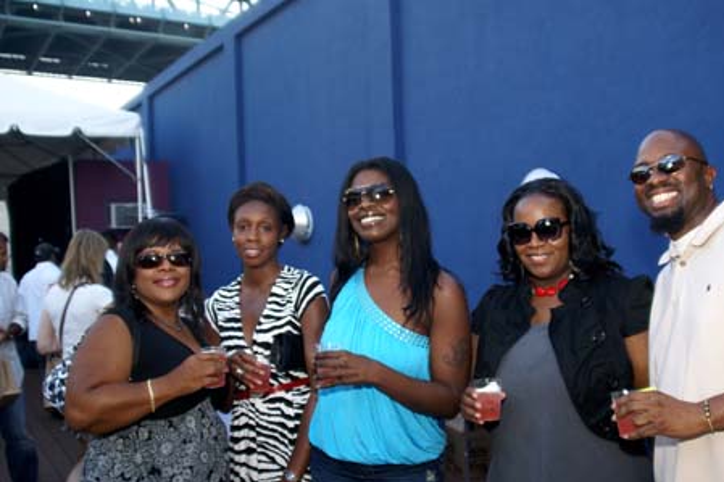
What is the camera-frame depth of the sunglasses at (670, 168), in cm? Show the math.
Edge pixels: (631, 182), (706, 160)
Actual span across the line of sight: about 18.2 cm
Span in the image = sqrt((706 - 631)^2 + (182 - 160)^2) = 78 px
Focal length: about 810 px
Depth = focal length * actual span / span in the image = 810 * 18.2 / 78 = 189.0 cm
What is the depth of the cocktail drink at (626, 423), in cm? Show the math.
Edge pixels: (649, 386), (623, 438)
Actual span across the line of sight: about 12.1 cm
Span in the image = sqrt((649 - 623)^2 + (438 - 386)^2) = 58 px
Depth = focal length * actual span / span in the image = 810 * 12.1 / 58 = 169.0 cm
